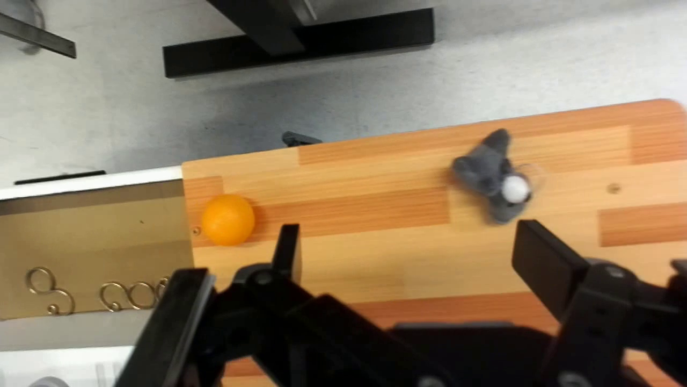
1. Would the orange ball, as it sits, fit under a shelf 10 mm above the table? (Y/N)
N
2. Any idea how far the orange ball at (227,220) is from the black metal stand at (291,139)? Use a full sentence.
A straight line from the orange ball at (227,220) to the black metal stand at (291,139) would be 178 mm long.
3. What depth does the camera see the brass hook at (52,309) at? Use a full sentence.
From the viewpoint of this photo, the brass hook at (52,309) is 482 mm away.
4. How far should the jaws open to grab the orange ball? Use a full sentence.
To fit around the orange ball, the fingers should spread 43 mm.
